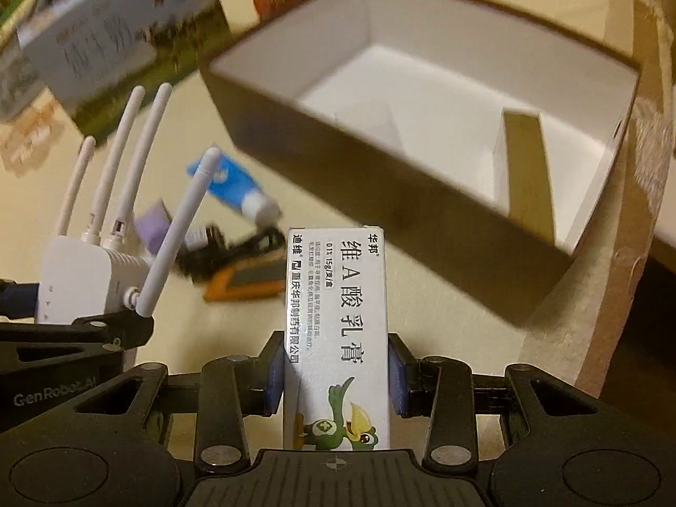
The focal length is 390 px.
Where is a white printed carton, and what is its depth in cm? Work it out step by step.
Position in the image: (335, 338)
Endpoints: (285, 338), (387, 338)
Size in the image = 387 - 285 = 102 px
Physical size ≈ 3.3 cm
Distance = focal length × physical size / size in the image = 390 × 3.3 / 102 = 12.6 cm
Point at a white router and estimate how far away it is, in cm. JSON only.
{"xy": [87, 277], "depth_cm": 15.6}
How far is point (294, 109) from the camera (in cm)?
26.0
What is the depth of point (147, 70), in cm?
46.3
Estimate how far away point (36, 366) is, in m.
0.083
